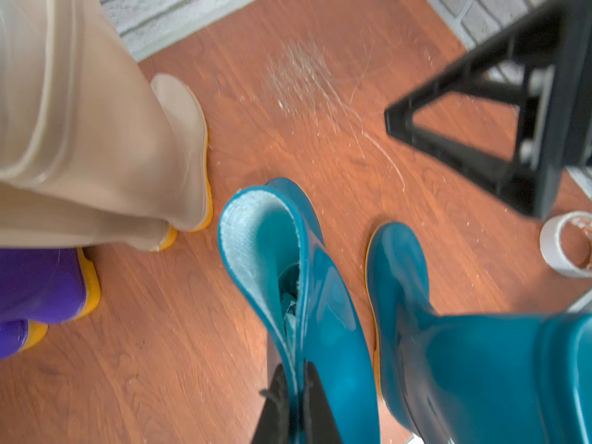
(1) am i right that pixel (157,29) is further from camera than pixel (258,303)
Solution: yes
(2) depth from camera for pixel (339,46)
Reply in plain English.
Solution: 46.0 cm or so.
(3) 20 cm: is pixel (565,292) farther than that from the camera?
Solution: yes
